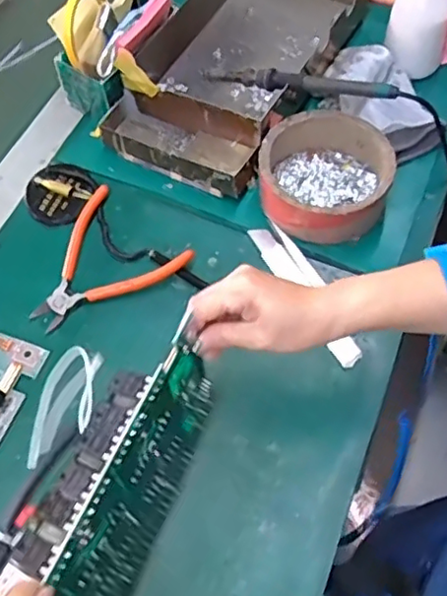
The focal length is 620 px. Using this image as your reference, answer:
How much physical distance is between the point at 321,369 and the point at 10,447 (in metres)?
0.264

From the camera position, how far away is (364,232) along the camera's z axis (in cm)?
58.8

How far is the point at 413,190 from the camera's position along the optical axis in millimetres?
595

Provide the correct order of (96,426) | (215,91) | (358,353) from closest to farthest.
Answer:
(96,426) → (358,353) → (215,91)

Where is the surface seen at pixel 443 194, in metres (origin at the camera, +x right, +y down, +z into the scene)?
(0.217, -0.102, 0.601)

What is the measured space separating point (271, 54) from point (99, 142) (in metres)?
0.219

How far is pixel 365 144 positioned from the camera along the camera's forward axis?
1.917ft

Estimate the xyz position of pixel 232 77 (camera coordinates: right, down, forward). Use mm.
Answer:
(10, -226, 617)

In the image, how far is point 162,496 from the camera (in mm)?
444

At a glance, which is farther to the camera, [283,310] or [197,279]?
[197,279]

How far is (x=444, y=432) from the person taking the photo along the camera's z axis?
1200mm

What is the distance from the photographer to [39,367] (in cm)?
53.3

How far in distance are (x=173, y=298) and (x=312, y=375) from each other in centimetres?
14.1

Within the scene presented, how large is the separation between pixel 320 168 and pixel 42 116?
30.3 centimetres

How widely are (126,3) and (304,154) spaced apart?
0.248 m

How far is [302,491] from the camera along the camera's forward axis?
48.6 cm

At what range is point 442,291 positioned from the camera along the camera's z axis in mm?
395

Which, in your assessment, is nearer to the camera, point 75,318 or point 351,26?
point 75,318

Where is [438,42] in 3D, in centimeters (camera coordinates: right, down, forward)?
(23.1, -27.4, 64.2)

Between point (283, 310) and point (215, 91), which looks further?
point (215, 91)

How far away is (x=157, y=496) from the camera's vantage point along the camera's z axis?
43.2 cm

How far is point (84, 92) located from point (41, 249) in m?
0.172

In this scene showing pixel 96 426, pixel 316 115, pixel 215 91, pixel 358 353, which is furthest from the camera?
pixel 215 91
